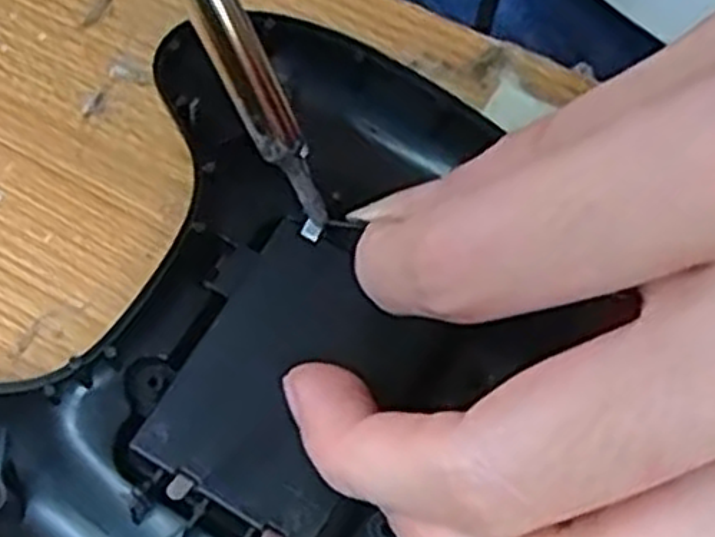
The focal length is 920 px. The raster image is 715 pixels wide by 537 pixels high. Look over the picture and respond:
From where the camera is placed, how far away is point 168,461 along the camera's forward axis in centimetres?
14.9

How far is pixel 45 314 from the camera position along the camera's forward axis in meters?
0.17

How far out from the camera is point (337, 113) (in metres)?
0.19

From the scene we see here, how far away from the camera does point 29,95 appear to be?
19.0 centimetres

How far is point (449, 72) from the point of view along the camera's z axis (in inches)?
8.08

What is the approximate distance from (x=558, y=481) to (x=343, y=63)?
10.0cm

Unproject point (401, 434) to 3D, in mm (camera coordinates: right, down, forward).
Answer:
(6, 23, 125)

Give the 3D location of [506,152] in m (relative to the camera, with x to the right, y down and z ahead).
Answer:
(0.022, -0.017, 0.152)

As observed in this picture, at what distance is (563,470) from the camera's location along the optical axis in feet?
0.37

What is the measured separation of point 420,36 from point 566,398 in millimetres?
114

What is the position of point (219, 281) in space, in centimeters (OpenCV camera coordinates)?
(-2.6, 0.2, 16.8)

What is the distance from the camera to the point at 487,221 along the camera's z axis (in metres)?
0.12

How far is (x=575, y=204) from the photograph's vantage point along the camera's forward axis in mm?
114

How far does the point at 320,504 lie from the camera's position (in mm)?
149
